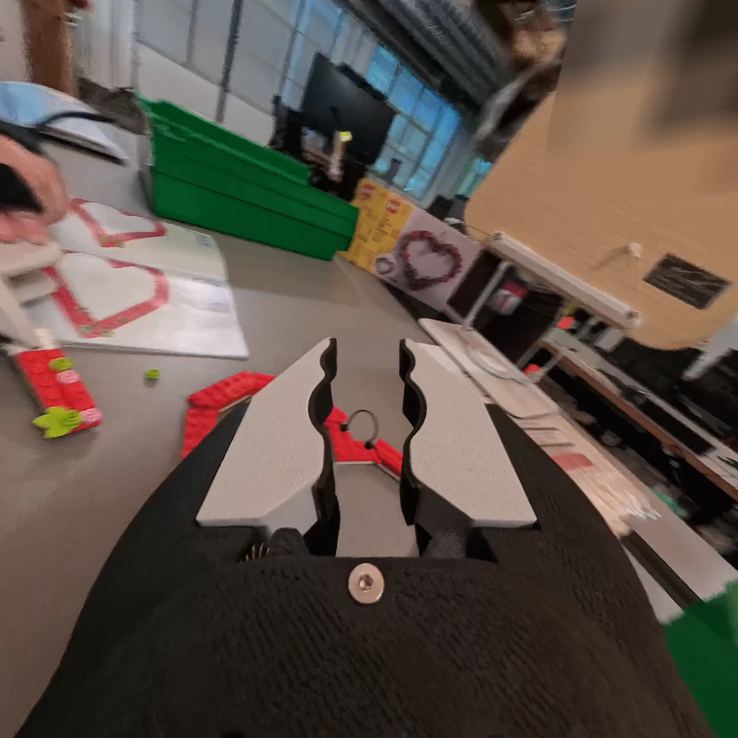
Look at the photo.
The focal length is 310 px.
<question>What's the range from the camera to the red strip at (x=55, y=383)?</question>
<answer>156mm.</answer>
<question>The loose lime stud at (x=152, y=373) — depth?</question>
<answer>199mm.</answer>
<question>the open instruction booklet at (x=140, y=287) or the lego box at (x=419, y=255) nearer to camera</question>
<answer>The open instruction booklet.</answer>
<question>Which one is more in the foreground, point (x=320, y=102) or point (x=530, y=348)?</question>
<answer>Point (x=530, y=348).</answer>
<question>What distance separates the red strip at (x=55, y=383) from the loose lime stud at (x=152, y=373)?</question>
<answer>47mm.</answer>
<question>Which has the larger depth value, point (x=298, y=308) or point (x=257, y=52)?</question>
<answer>Point (x=257, y=52).</answer>
<question>the depth at point (x=232, y=143)?</question>
<answer>525mm.</answer>
<question>Straight-line distance, the lego box at (x=419, y=255) to the open instruction booklet at (x=140, y=287)?</question>
<answer>451mm.</answer>
